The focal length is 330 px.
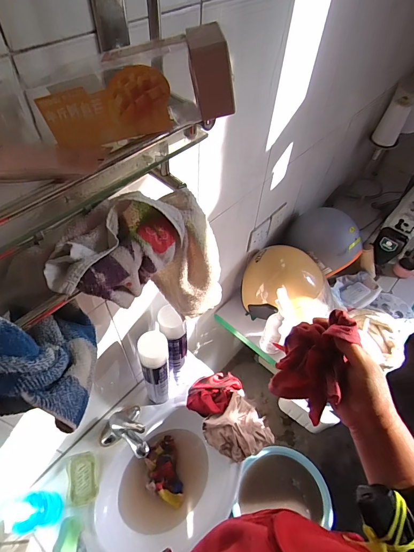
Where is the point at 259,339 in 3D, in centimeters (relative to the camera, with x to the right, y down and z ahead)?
(16.2, 19.7, 101.1)

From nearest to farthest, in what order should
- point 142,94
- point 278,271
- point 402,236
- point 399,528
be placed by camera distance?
point 142,94 → point 399,528 → point 278,271 → point 402,236

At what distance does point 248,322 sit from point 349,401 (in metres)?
0.69

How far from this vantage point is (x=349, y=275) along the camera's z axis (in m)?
1.21

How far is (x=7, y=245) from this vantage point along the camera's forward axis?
363 mm

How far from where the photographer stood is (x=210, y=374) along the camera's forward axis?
98.2cm

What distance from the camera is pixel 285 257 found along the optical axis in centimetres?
100.5

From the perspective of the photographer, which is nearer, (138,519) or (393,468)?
(393,468)

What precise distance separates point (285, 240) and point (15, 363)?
3.366 feet

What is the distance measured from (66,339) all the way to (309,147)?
866mm

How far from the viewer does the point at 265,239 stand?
3.446ft

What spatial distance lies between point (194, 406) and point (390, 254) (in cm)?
84.7

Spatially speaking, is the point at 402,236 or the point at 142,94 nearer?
the point at 142,94

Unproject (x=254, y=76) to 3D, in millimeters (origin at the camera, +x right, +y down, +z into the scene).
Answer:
(86, -356, 586)

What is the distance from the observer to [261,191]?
2.843 feet

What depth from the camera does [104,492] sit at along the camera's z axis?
31.52 inches

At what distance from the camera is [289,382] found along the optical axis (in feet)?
1.38

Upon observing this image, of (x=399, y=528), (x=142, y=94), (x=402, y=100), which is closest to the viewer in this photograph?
(x=142, y=94)

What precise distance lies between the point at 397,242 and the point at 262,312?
21.25 inches

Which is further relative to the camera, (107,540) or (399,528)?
(107,540)

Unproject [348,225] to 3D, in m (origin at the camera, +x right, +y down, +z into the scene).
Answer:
(0.458, -0.162, 1.061)

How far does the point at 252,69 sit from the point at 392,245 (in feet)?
2.69

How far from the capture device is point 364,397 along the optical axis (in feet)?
1.19
